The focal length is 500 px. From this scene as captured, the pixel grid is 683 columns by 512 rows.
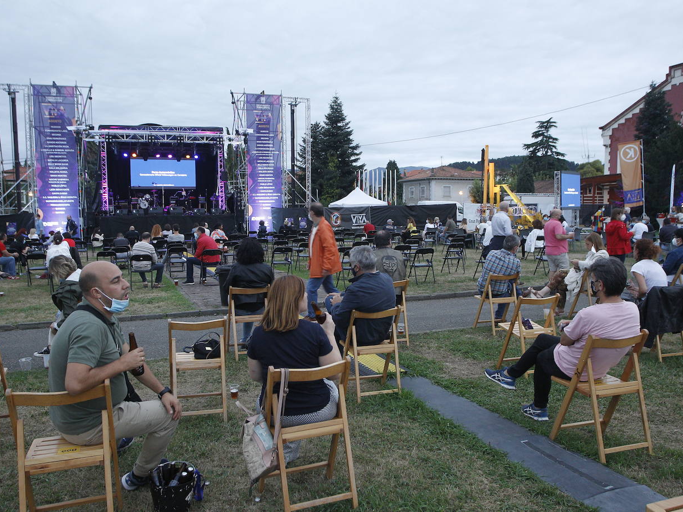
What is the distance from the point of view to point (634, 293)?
19.4 feet

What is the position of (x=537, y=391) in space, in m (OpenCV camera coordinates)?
(1.55, 1.07, 3.97)

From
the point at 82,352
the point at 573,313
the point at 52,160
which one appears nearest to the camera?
the point at 82,352

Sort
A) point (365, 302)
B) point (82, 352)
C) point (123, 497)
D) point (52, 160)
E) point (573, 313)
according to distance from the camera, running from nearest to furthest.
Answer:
point (82, 352)
point (123, 497)
point (365, 302)
point (573, 313)
point (52, 160)

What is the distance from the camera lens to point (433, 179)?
64865 millimetres

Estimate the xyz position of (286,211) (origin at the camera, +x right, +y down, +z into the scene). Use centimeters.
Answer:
(-277, -225, 2502)

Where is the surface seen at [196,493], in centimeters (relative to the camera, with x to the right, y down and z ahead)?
(-84, 138, 290)

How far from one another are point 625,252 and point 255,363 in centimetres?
798

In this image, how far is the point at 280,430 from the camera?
2780 mm

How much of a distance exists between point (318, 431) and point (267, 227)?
77.4ft

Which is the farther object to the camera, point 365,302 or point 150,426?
point 365,302

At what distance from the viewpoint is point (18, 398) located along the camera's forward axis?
242 cm

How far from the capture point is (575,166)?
249ft

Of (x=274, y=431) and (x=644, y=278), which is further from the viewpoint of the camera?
(x=644, y=278)

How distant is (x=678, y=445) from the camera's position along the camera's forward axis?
142 inches

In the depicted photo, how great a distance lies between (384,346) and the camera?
14.9 ft

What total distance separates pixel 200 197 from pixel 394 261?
20678mm

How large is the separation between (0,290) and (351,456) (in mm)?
11170

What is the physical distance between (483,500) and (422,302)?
264 inches

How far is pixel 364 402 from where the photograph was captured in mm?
4412

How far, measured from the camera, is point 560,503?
2866 millimetres

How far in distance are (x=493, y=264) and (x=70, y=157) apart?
878 inches

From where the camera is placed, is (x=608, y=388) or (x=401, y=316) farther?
(x=401, y=316)
